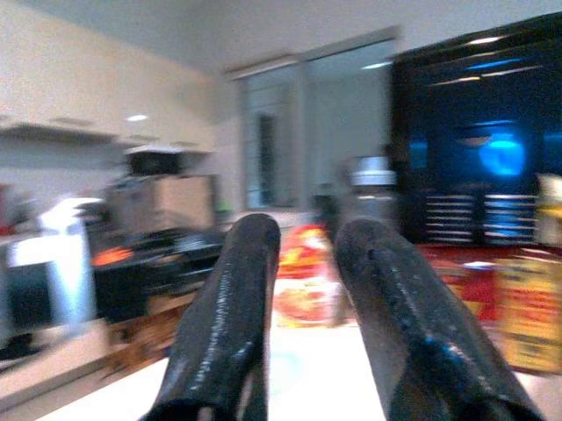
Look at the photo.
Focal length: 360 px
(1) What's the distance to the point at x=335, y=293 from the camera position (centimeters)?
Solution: Its depth is about 48.4 centimeters.
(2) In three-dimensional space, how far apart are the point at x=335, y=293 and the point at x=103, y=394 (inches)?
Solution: Straight line: 11.5 inches.
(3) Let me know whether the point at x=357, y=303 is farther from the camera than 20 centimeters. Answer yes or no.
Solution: no
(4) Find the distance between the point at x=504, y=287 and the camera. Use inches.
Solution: 14.6 inches, roughly.
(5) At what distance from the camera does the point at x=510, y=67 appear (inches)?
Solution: The camera is 21.2 inches from the point at x=510, y=67.
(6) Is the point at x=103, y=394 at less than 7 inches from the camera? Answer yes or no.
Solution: no
